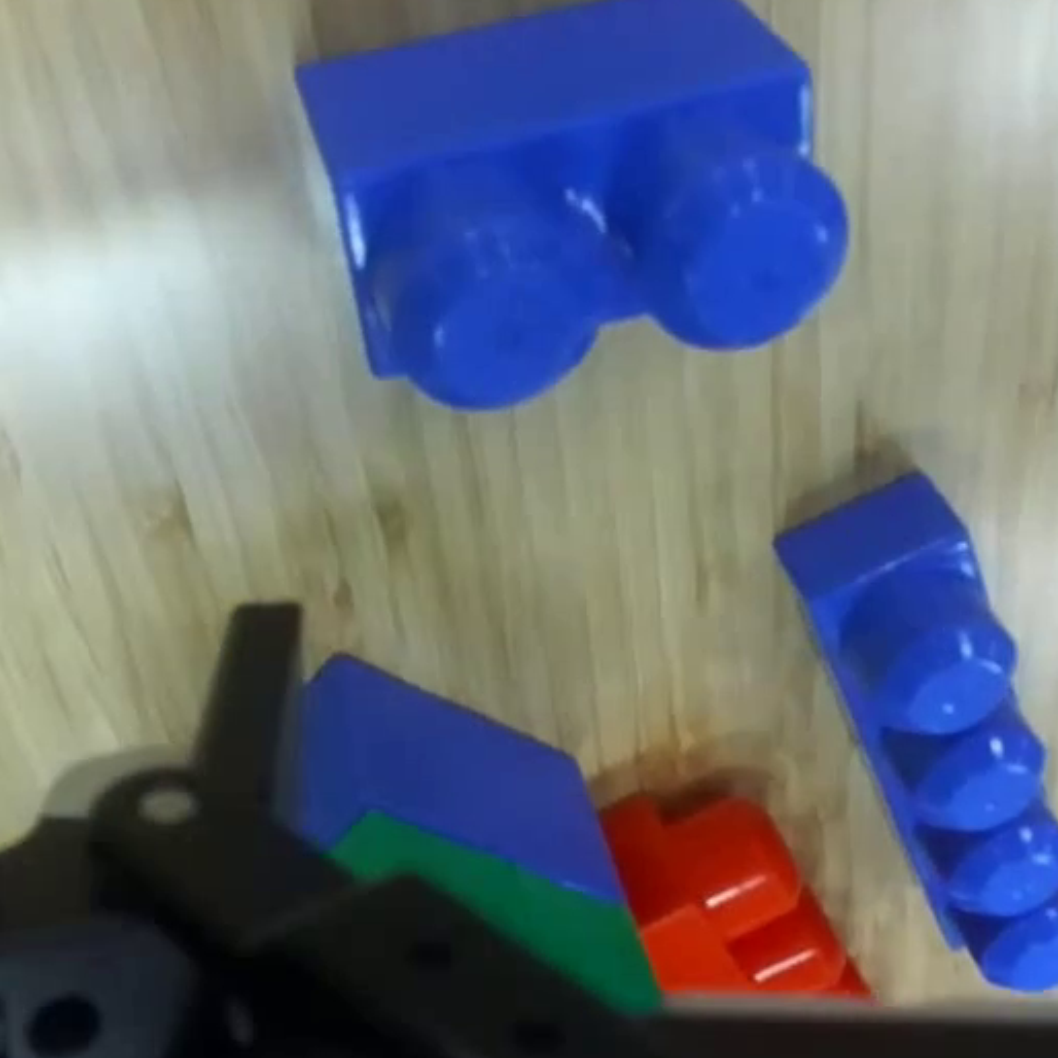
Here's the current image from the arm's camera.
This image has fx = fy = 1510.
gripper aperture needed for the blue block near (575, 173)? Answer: Approximately 5.8 centimetres.
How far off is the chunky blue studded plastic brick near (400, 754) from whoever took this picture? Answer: Approximately 27.2 centimetres.
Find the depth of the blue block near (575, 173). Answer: Approximately 18.1 centimetres.
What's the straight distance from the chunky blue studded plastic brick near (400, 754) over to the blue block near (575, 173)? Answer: Approximately 12.7 centimetres.
